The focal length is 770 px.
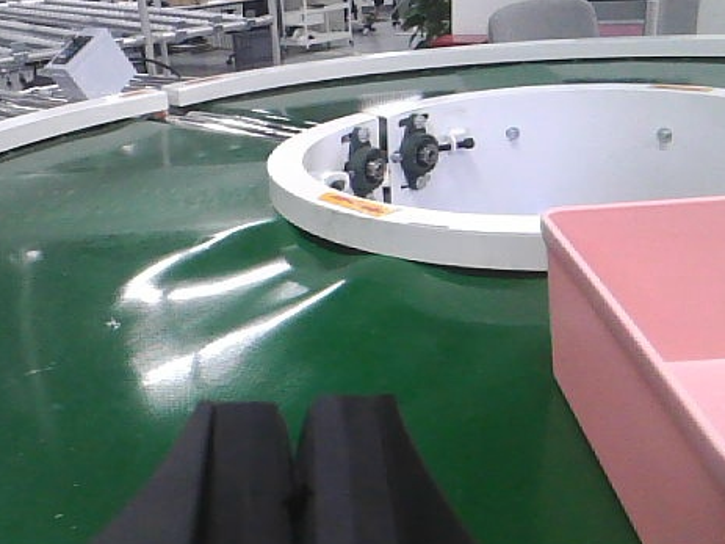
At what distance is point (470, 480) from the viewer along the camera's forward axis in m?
0.389

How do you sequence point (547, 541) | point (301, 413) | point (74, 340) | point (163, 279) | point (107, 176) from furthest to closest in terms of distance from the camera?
point (107, 176) → point (163, 279) → point (74, 340) → point (301, 413) → point (547, 541)

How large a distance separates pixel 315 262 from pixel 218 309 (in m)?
0.109

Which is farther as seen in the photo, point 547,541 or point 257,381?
point 257,381

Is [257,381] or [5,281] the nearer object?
[257,381]

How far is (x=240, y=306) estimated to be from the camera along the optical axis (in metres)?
0.583

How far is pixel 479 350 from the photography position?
1.664 ft

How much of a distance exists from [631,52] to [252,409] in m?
1.611

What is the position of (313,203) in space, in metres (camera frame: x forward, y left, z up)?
(0.689, 0.043, 0.062)

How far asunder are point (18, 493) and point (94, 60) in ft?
4.955

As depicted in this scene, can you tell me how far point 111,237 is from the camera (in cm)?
74.7

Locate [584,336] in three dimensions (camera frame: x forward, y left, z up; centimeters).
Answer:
(38.8, -10.7, -3.1)

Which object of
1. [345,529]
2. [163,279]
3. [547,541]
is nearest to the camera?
[345,529]

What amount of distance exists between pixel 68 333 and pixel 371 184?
21.17 inches

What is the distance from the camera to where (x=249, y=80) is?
149.0 centimetres

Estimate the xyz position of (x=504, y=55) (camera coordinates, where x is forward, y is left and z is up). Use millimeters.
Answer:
(1614, -291, 445)

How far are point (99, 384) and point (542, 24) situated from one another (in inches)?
75.52

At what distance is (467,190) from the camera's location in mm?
1145

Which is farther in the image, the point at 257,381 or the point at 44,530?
the point at 257,381

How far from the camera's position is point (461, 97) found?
1111 mm

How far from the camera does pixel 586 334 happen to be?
38.5 cm

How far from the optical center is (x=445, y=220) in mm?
625

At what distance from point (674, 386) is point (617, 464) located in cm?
9.8
